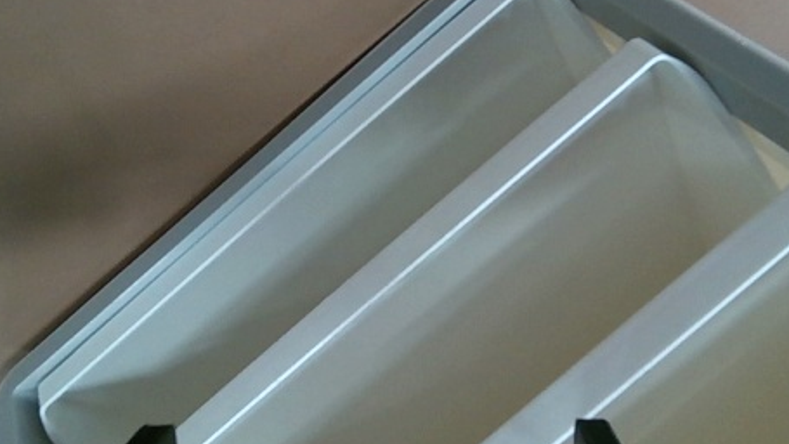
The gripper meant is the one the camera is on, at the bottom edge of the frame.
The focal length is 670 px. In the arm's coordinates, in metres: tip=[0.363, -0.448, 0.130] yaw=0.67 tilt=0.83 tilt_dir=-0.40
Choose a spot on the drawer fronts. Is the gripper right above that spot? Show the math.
Drawer fronts: at (434, 262)
Where the gripper would land: (216, 121)
Error right in the picture ≈ 0.040 m
Error up in the picture ≈ -0.005 m
Picture right, in the arm's axes = (cos(yaw), sin(yaw)) = (cos(0.67), sin(0.67)) = (0.784, 0.621)
Picture up, in the arm's axes = (-sin(yaw), cos(yaw)) = (-0.621, 0.784)
Move = error right × picture right + error up × picture up = 0.040 × (0.784, 0.621) + (-0.005) × (-0.621, 0.784) = (0.034, 0.021) m
New position = tip + move = (0.363, -0.448) + (0.034, 0.021) = (0.397, -0.427) m
Distance to move = √(0.034² + 0.021²) = 0.040 m
Lined up (within 0.02 m)? 0.040 ≥ 0.02, so no
